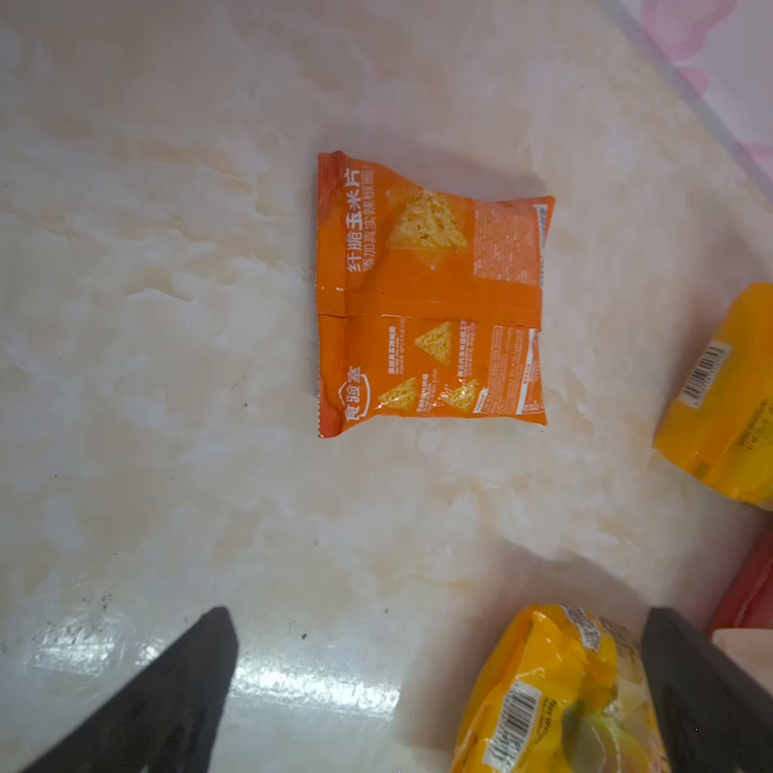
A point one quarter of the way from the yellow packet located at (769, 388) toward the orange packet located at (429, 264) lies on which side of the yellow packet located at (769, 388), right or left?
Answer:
left
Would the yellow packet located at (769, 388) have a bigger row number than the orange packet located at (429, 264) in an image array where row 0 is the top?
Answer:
yes
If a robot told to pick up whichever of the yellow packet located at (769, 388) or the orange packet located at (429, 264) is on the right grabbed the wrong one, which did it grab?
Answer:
the orange packet
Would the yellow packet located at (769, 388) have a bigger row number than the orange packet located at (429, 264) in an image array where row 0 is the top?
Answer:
yes
